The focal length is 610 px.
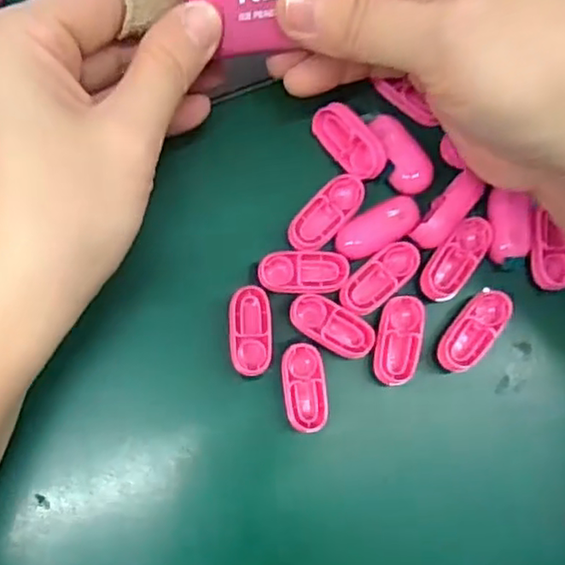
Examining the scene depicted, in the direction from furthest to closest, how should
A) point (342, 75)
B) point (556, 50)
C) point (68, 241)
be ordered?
point (342, 75) > point (556, 50) > point (68, 241)

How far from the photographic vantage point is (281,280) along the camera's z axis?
0.812ft

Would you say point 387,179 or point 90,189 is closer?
point 90,189

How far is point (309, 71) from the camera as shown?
23.7cm

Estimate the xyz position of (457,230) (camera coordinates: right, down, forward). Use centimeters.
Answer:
(6.3, -1.6, 25.8)

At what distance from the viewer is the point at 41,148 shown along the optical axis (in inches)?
6.79

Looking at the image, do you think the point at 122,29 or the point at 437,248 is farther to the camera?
the point at 437,248

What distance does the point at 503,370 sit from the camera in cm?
25.9

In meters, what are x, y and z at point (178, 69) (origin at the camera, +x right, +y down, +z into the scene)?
(-0.034, -0.062, 0.200)

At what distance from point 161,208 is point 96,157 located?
89mm

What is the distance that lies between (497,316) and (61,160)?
0.17 metres

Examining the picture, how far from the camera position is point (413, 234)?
258 millimetres

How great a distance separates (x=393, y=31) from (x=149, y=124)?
7.7 centimetres

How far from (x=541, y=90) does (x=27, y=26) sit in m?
0.14

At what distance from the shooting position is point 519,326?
26.2cm

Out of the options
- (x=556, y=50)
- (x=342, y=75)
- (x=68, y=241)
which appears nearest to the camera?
(x=68, y=241)

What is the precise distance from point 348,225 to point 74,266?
116 mm

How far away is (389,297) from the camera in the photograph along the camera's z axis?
0.823 ft

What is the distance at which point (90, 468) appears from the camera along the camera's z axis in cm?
25.1

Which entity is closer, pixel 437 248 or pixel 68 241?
pixel 68 241

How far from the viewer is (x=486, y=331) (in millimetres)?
252

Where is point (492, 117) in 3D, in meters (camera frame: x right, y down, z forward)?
(0.057, -0.044, 0.206)

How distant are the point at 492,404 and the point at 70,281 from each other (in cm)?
17.3
